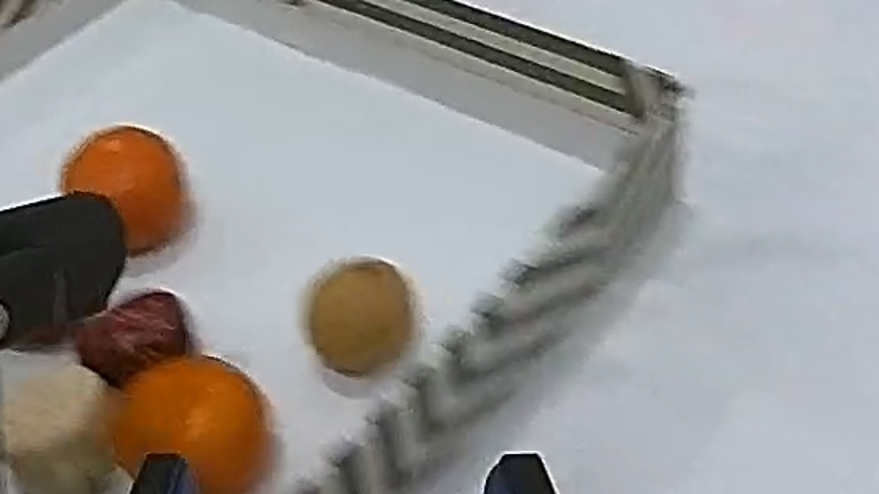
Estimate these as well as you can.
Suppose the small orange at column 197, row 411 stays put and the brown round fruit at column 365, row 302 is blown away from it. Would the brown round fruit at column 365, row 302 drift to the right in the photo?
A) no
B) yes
B) yes
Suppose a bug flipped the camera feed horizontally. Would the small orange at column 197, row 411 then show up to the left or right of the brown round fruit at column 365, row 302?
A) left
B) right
B) right
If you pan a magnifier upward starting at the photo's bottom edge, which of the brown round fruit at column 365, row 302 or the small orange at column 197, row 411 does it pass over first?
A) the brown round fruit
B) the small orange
B) the small orange
